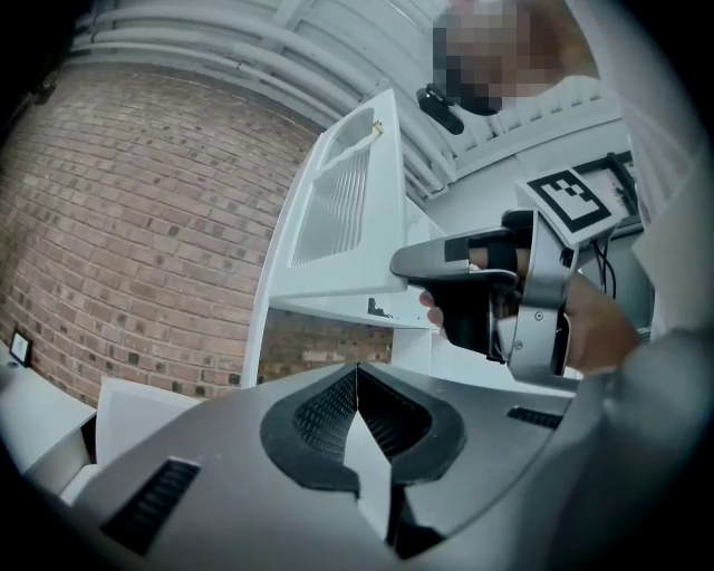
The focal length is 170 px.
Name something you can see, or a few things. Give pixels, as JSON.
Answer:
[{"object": "door", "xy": [346, 212]}]

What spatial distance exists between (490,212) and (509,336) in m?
1.582

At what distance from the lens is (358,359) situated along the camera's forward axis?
84.3 cm

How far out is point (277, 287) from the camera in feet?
1.062

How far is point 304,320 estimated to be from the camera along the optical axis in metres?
0.699

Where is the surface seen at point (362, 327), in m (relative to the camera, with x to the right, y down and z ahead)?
(0.033, 0.241, 0.890)

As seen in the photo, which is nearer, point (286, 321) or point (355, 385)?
point (355, 385)

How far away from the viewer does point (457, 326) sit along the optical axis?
0.143m

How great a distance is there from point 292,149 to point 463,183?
157.7 cm

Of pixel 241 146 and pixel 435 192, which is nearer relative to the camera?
pixel 241 146

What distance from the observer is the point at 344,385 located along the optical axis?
0.294 ft

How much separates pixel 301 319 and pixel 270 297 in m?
0.380

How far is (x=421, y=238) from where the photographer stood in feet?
2.977

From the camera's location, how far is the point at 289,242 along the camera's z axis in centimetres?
36.0

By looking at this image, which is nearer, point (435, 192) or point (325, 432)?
point (325, 432)

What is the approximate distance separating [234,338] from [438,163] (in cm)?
170.6

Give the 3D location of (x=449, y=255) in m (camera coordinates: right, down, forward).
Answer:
(0.071, -0.020, 0.118)

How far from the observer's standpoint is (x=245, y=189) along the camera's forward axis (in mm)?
608
